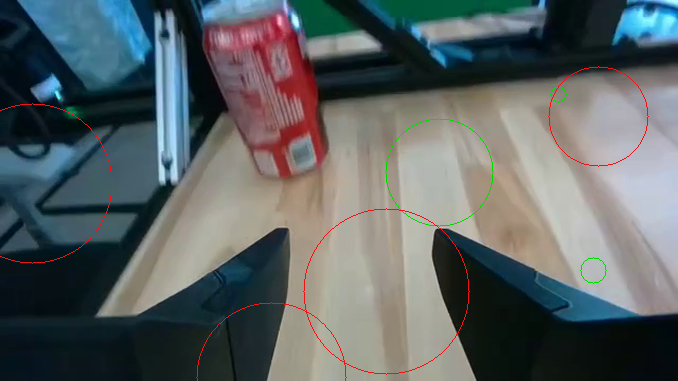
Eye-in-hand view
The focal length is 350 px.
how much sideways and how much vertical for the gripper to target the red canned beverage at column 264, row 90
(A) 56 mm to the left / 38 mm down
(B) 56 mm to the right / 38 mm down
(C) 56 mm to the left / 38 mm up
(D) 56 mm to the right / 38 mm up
C
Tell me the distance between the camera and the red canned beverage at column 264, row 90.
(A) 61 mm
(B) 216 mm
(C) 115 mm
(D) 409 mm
B
